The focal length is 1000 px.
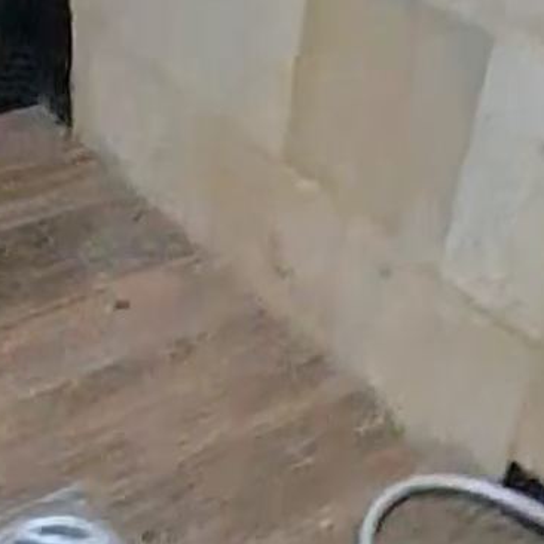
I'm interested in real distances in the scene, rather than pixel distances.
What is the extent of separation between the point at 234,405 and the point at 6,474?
21.0 centimetres

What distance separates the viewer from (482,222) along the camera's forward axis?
736 mm

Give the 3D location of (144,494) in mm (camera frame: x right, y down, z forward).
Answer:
(-98, 171, 779)

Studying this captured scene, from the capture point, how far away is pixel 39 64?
123.3cm

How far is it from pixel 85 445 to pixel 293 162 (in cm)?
31.2

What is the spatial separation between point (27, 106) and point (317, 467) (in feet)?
2.203

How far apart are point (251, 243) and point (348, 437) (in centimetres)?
23.5

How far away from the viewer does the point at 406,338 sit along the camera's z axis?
2.769 ft

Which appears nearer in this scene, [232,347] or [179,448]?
[179,448]

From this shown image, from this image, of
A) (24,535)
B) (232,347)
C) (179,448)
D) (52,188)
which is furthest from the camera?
(52,188)

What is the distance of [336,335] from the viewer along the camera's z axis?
2.964 ft

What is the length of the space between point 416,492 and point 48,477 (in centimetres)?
28.4

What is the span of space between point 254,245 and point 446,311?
24.5cm

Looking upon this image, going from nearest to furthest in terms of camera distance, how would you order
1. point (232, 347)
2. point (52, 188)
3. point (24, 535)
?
point (24, 535) < point (232, 347) < point (52, 188)

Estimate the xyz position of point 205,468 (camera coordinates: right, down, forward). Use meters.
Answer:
(-0.053, 0.158, 0.808)

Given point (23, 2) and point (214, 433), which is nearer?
point (214, 433)

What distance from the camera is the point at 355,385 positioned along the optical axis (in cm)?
88.9

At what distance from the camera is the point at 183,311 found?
97.8cm

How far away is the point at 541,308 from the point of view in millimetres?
721

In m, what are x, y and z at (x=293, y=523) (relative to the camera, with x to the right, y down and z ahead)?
(0.016, 0.189, 0.755)

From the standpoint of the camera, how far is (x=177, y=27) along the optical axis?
1300 millimetres

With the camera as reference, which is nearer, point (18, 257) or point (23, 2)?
point (18, 257)

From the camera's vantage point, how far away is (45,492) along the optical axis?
764 mm
